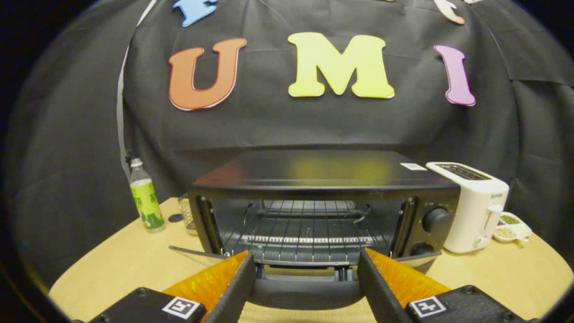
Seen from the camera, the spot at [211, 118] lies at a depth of 64.1 cm.
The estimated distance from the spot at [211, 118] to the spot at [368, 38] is 63.3 cm.
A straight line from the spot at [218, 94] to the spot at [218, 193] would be 53.4 cm long.
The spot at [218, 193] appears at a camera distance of 21.5 cm.
